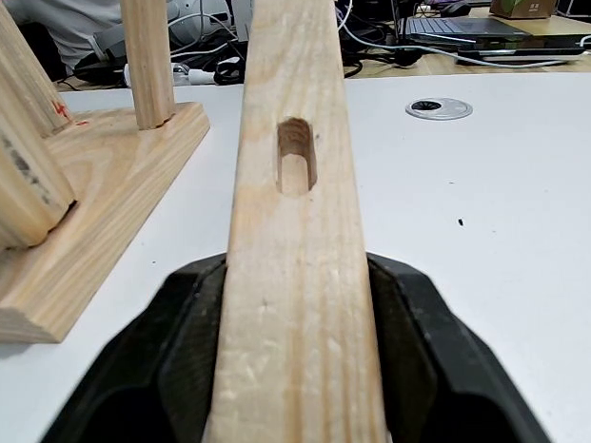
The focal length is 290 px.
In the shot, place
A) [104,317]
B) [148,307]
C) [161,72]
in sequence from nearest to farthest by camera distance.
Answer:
1. [148,307]
2. [104,317]
3. [161,72]

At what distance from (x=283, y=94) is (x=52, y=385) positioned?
13.5 centimetres

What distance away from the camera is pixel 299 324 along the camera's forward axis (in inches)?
2.70

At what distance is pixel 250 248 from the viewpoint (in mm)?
79

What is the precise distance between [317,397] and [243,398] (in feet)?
0.053

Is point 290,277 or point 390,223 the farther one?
point 390,223

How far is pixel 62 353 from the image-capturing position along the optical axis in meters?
0.114

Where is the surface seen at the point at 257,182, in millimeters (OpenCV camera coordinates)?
(-12, -12, 89)

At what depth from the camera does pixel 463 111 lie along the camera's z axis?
275 mm

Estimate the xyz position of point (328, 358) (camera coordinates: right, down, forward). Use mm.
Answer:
(8, 32, 64)

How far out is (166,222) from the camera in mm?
182

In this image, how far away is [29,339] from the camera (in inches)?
4.55

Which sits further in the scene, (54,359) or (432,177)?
(432,177)

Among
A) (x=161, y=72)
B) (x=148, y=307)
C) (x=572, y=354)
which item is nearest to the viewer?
(x=148, y=307)

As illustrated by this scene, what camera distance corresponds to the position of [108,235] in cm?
15.1

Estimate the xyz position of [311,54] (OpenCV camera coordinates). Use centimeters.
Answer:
(0.6, -6.1, 11.0)

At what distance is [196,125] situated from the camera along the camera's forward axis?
0.268 metres

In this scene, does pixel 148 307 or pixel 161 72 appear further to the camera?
pixel 161 72

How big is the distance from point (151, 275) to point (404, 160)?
182 mm

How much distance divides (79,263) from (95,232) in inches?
0.71

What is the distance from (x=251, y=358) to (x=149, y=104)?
0.230m

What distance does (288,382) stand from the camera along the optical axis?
0.062 metres

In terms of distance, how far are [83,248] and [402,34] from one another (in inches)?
26.77
